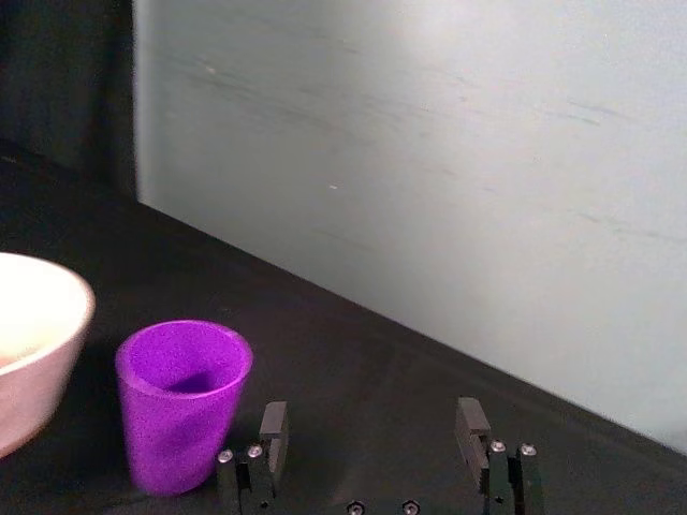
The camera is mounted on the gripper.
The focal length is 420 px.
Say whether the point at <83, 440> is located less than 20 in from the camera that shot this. yes
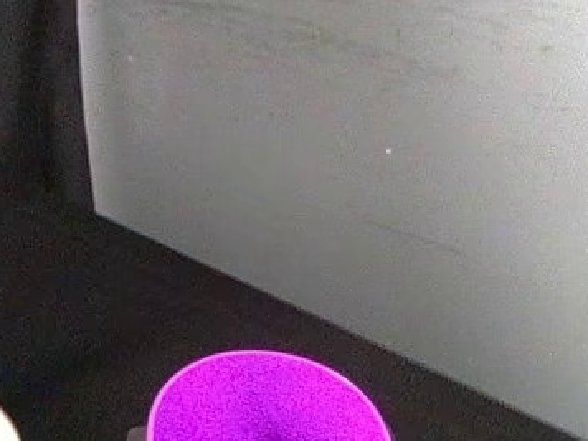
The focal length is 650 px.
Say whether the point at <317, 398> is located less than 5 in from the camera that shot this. no
